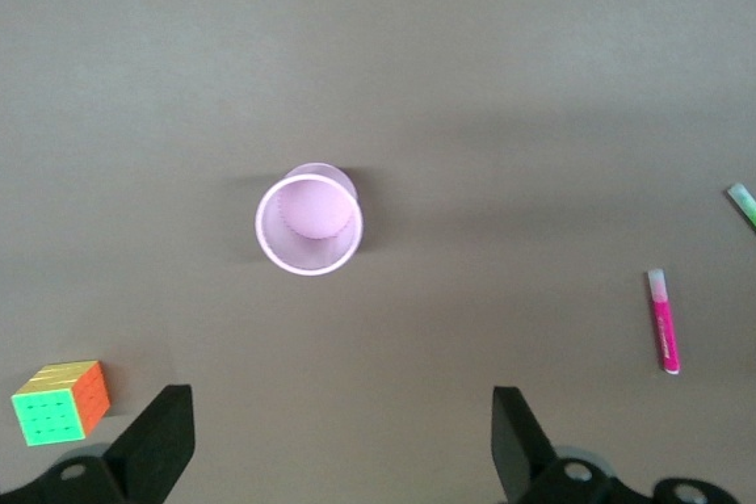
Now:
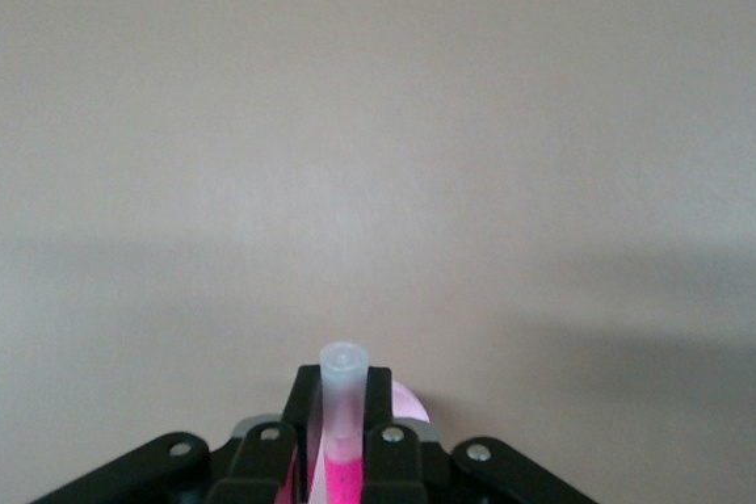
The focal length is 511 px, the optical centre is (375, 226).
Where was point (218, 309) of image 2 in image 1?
[179, 130]
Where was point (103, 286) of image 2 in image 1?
[64, 126]
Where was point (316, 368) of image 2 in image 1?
on the gripper
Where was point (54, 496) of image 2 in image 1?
on the gripper
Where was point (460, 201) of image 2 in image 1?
[362, 23]
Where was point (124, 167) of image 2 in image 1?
[59, 14]
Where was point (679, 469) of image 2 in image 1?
[511, 186]
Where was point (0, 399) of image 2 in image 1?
out of view
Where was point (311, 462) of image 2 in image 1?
on the gripper
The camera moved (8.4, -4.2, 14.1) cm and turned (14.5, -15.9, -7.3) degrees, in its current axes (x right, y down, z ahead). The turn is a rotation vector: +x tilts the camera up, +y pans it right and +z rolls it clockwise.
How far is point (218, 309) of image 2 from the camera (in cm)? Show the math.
Match in image 1: (179, 130)
Lens distortion: small
Without the rotation = (179, 130) rotated by (-14.5, 15.9, 7.3) degrees = (336, 249)
Shift in x = 336 - 218 = 118 px
Pixels from centre = 336 - 375 = -39 px
Depth = (focal length × move right - pixels from centre × move ahead) / shift = (511 × 8.4 - (-39) × 14.1) / 118 = (4292.4 - (-549.9)) / 118 = 4842.3 / 118 = 41.0 cm
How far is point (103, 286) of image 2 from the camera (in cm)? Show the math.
Match in image 1: (64, 126)
Lens distortion: small
Without the rotation = (64, 126) rotated by (-14.5, 15.9, 7.3) degrees = (244, 236)
Shift in x = 244 - 103 = 141 px
Pixels from centre = 244 - 375 = -131 px
Depth = (focal length × move right - pixels from centre × move ahead) / shift = (511 × 8.4 - (-131) × 14.1) / 141 = (4292.4 - (-1847.1)) / 141 = 6139.5 / 141 = 43.5 cm
